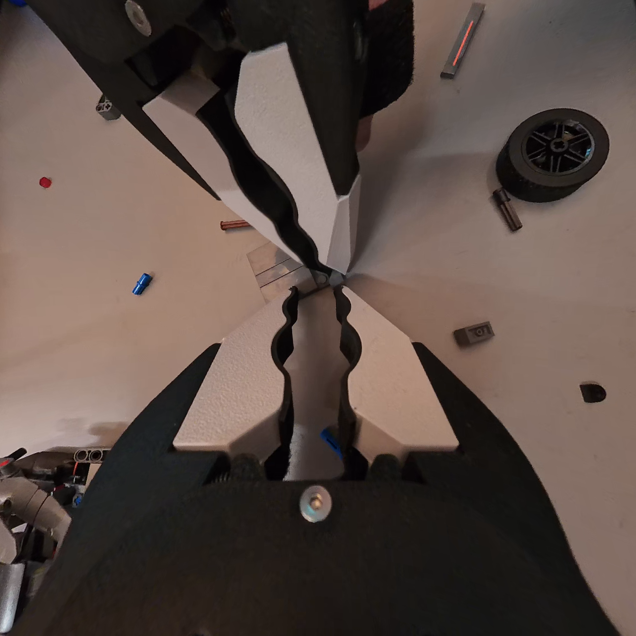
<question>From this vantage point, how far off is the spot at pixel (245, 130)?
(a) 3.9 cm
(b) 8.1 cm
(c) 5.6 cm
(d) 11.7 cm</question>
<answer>b</answer>
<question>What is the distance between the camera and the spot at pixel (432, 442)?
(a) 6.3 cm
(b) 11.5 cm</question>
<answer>a</answer>
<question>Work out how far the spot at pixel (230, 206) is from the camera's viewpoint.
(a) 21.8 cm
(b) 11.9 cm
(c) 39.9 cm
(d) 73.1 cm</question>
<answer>b</answer>
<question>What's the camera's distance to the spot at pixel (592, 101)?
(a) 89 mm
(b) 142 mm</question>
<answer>b</answer>
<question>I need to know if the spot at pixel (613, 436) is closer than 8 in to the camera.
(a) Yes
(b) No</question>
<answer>a</answer>
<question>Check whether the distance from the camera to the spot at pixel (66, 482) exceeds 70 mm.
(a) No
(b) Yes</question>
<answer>b</answer>
